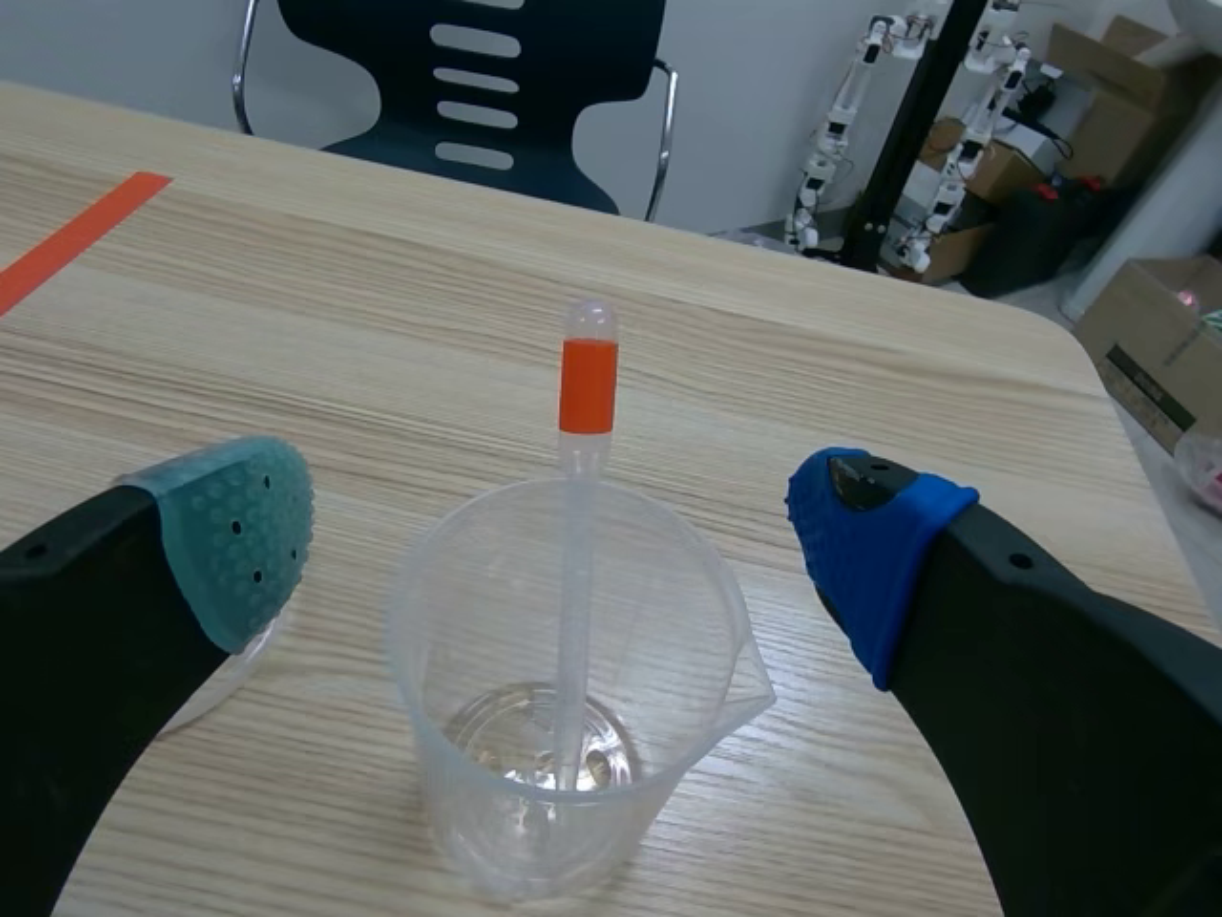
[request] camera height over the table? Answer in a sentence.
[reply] The camera is at 9.1in.
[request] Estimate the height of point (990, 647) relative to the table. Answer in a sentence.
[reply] It's 6.5in up.
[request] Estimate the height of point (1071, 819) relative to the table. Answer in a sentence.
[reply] It's 6.4in up.
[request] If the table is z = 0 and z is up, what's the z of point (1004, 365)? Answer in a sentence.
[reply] Its height is 0.0in.
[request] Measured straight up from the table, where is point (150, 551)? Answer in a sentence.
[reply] Its height is 5.9in.
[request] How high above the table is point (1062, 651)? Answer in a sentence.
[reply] Its height is 6.8in.
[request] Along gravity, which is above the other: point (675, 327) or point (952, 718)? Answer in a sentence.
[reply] Point (952, 718) is higher.
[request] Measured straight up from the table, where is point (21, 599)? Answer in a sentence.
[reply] Its height is 6.3in.
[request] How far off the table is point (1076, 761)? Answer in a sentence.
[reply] Its height is 6.6in.
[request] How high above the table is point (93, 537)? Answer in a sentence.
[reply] It's 6.2in up.
